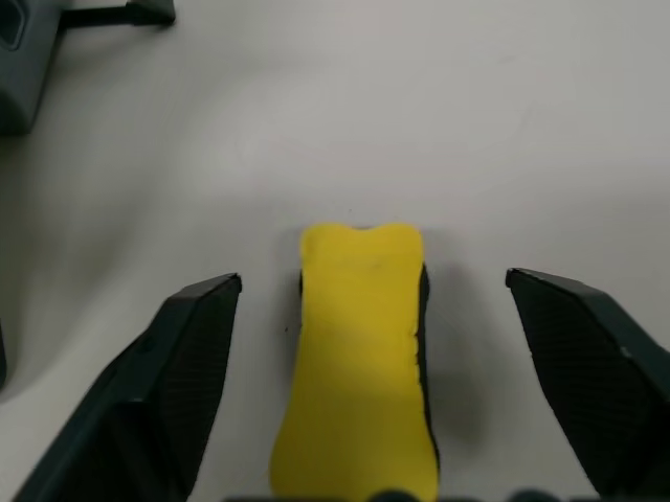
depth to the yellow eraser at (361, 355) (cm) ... 9.9
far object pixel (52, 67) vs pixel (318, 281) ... pixel (52, 67)
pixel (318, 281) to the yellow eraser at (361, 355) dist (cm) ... 2.3
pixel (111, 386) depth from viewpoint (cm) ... 6.1
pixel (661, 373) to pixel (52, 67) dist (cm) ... 22.8
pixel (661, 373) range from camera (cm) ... 6.1
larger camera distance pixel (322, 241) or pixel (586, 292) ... pixel (322, 241)
